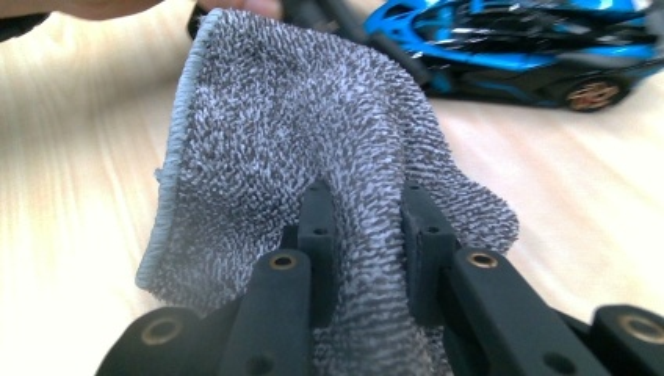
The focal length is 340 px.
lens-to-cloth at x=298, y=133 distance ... 11.3 centimetres
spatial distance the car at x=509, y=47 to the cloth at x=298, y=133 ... 11.9 centimetres
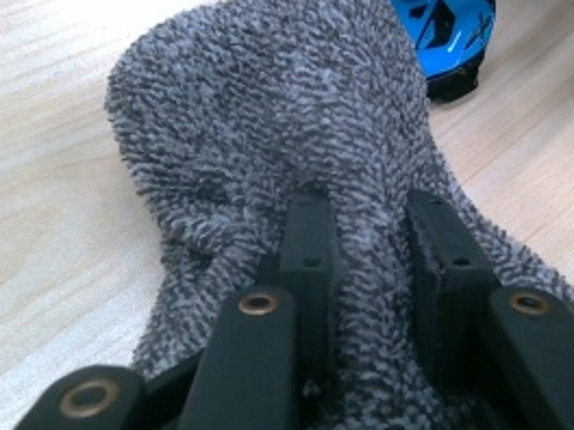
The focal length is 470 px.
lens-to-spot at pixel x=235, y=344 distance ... 6.1 centimetres
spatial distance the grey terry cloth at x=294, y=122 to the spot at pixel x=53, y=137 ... 8.3 centimetres
